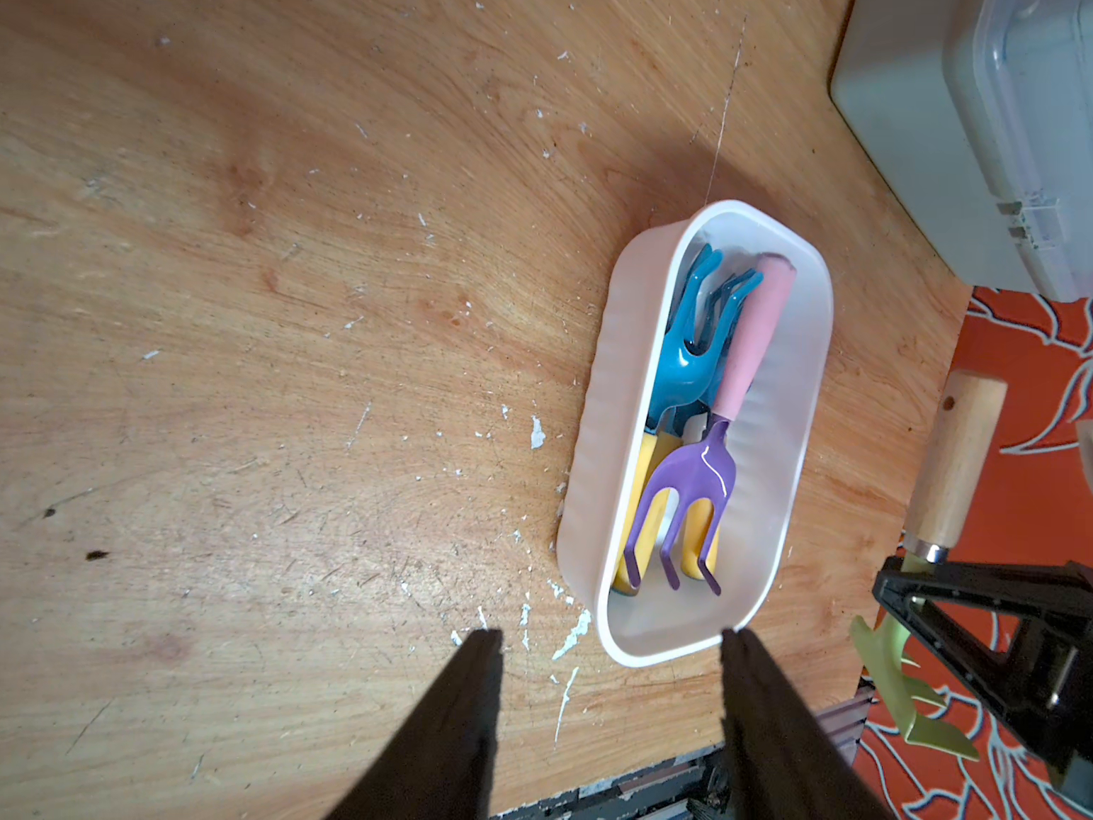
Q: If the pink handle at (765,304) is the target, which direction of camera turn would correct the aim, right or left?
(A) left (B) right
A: (B)
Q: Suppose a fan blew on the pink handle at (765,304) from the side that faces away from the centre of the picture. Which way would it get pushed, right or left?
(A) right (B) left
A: (B)
